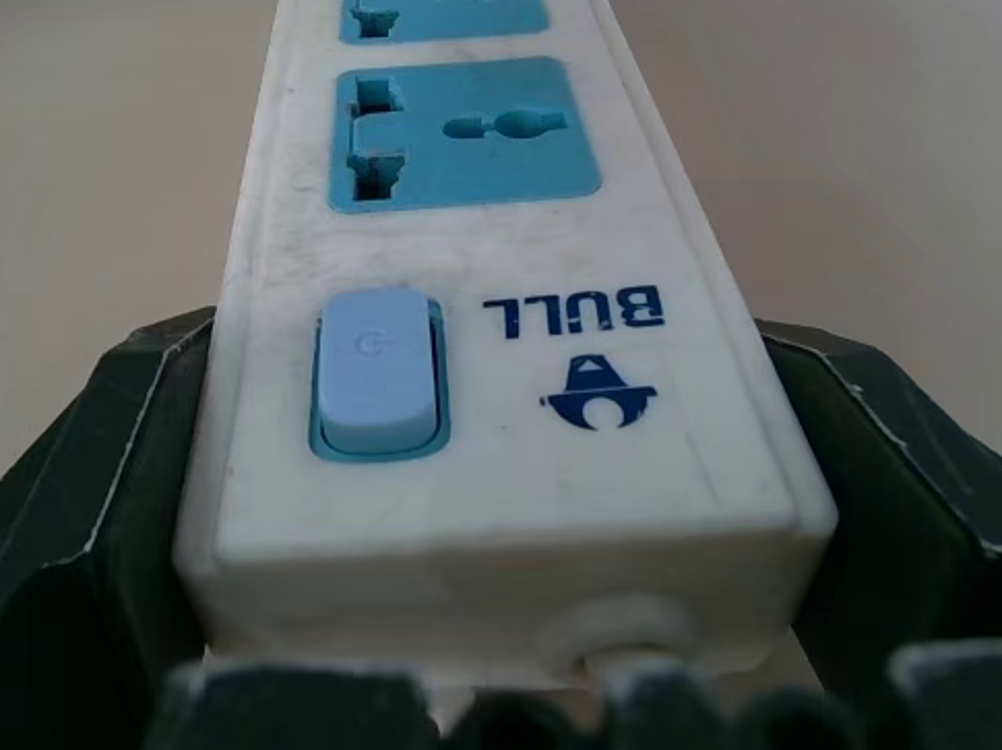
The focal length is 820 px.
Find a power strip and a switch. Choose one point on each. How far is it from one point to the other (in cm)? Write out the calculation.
Power strip: at (505, 455), depth ≈ 7.0 cm
Switch: at (374, 399), depth ≈ 7.1 cm
Difference in the image plane ≈ 1.2 cm
Depth difference = 7.1 − 7.0 = 0.1 cm
Total distance = √(difference in the image plane² + depth difference²) = √(1.2² + 0.1²) = 1.2 cm
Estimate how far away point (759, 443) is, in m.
0.068
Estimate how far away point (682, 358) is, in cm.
7.5
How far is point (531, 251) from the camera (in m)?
0.087
